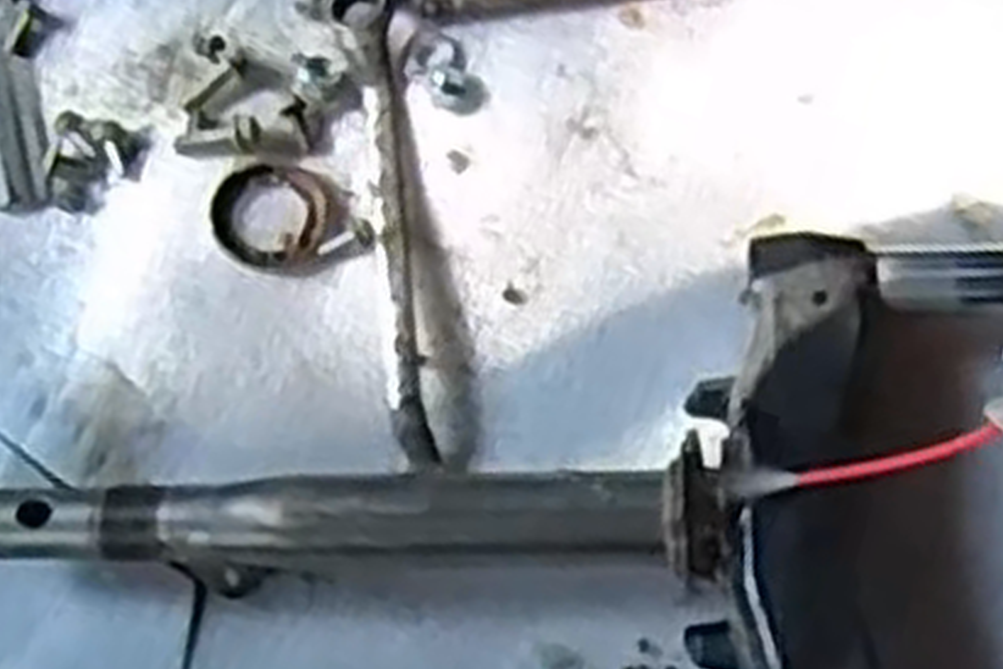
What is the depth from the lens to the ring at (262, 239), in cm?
63.4
